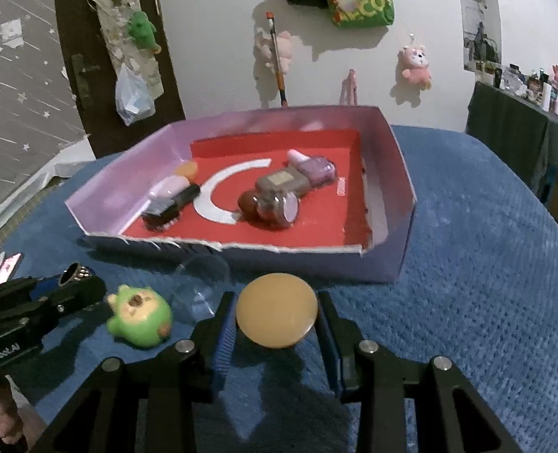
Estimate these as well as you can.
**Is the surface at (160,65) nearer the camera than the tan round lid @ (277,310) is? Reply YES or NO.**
NO.

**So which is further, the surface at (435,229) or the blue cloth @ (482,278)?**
The surface at (435,229) lies farther out.

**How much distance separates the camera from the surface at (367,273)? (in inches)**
Its depth is about 6.2 inches.

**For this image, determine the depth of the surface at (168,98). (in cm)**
The camera is 130.4 centimetres from the surface at (168,98).

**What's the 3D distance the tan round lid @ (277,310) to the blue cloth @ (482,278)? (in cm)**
It comes to 16.2 centimetres.

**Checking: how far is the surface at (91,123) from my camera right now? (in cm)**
I'd say 78.8 centimetres.

